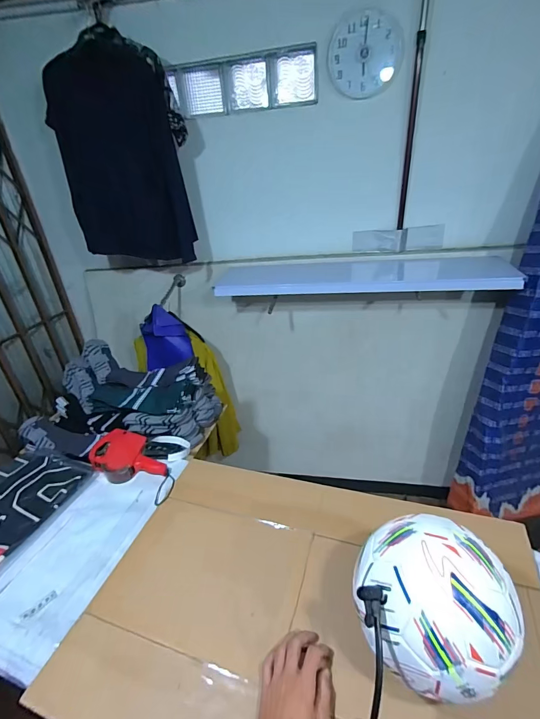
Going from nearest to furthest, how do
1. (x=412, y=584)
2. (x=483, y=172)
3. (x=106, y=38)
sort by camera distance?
1. (x=412, y=584)
2. (x=106, y=38)
3. (x=483, y=172)

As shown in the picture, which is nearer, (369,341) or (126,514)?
(126,514)

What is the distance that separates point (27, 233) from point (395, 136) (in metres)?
1.826

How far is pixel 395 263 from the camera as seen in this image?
1.604 m

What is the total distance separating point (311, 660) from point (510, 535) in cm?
44.4

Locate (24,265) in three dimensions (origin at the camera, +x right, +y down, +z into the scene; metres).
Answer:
(-1.287, -0.494, 1.846)

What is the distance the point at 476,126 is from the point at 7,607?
1939 millimetres

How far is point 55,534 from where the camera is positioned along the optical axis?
30.50 inches

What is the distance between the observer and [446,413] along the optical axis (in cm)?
170.5

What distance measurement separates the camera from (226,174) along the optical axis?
63.17 inches

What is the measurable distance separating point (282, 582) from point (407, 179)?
4.871ft

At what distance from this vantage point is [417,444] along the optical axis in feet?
5.811

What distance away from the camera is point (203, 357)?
5.352 feet

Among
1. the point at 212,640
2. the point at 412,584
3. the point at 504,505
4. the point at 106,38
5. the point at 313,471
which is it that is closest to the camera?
the point at 412,584

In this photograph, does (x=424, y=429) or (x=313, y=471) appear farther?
(x=313, y=471)

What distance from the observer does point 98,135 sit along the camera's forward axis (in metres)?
1.247

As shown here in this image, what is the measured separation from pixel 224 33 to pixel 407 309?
52.81 inches

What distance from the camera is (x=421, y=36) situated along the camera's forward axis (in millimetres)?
1194

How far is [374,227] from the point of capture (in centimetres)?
157.1

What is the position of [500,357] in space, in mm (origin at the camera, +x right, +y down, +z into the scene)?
(878, -7, 1344)

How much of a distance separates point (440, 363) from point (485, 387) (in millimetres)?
272

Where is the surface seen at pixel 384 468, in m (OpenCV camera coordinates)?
(0.598, 0.571, 1.844)

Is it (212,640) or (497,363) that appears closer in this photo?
(212,640)
